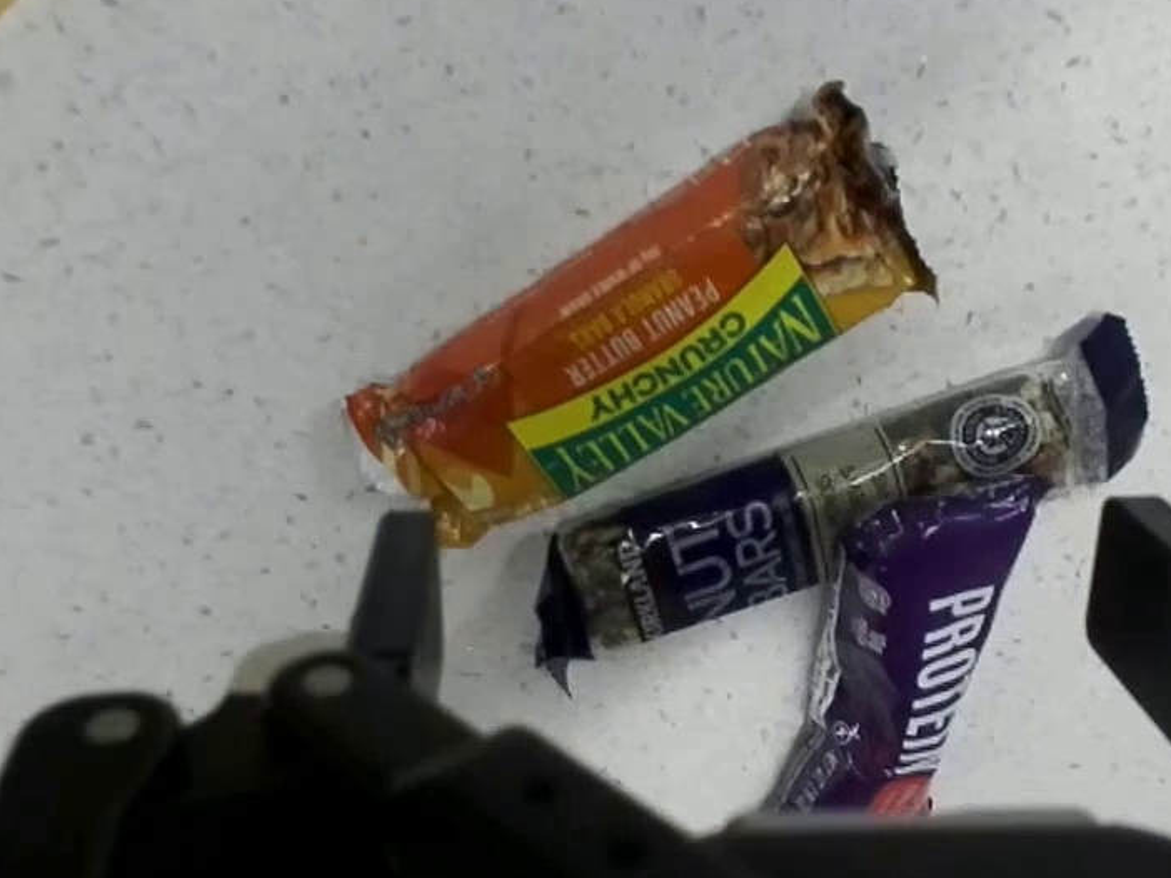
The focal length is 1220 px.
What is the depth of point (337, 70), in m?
0.233
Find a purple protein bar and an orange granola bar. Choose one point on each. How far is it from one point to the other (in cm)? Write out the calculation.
Purple protein bar: pixel (928, 628), depth: about 27.4 cm
Orange granola bar: pixel (638, 329), depth: about 24.1 cm
Gap in the image plane: about 9.4 cm
Depth gap = 27.4 - 24.1 = 3.3 cm
Straight-line distance = sqrt(gap in the image plane^2 + depth gap^2) = sqrt(9.4^2 + 3.3^2) = 10.0 cm
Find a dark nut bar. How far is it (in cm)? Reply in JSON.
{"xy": [846, 474], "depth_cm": 28.0}
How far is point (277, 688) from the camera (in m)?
0.112
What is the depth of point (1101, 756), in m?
0.363
